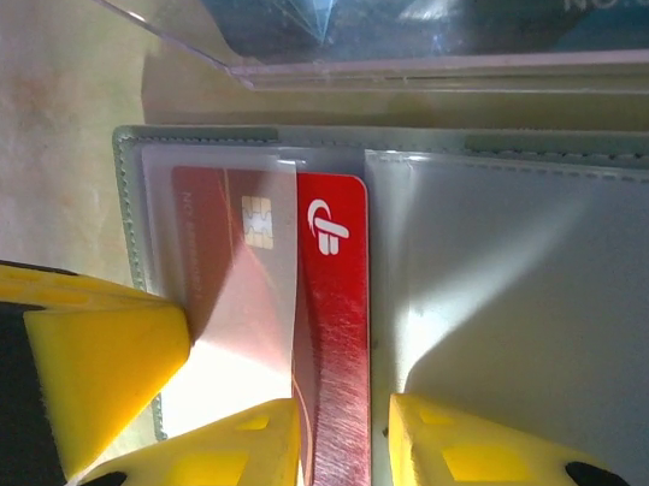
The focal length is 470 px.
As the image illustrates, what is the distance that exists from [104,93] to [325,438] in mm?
117

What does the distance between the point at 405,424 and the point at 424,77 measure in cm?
5.8

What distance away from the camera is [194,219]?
11.2 cm

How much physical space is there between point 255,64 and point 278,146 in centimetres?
1.7

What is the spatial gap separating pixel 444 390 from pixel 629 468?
3.0 centimetres

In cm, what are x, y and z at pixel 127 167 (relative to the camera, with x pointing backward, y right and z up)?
(-13.3, -5.6, 2.1)

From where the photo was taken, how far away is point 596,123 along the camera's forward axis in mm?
65

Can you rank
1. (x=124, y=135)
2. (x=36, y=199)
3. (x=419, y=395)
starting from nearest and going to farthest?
1. (x=419, y=395)
2. (x=124, y=135)
3. (x=36, y=199)

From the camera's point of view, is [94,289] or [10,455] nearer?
[10,455]

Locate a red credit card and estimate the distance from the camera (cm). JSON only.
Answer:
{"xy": [332, 308], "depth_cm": 9.3}

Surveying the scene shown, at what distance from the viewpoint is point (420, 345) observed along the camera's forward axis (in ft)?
0.282

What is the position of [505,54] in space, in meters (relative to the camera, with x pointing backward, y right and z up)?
(-0.069, 0.027, 0.028)

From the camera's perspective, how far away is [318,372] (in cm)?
10.0

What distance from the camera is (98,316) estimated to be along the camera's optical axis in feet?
0.320

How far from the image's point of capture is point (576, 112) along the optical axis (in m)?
0.066

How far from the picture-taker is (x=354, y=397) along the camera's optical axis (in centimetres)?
9.6

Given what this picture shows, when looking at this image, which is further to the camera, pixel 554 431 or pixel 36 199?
pixel 36 199

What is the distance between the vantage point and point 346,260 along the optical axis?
8.8cm
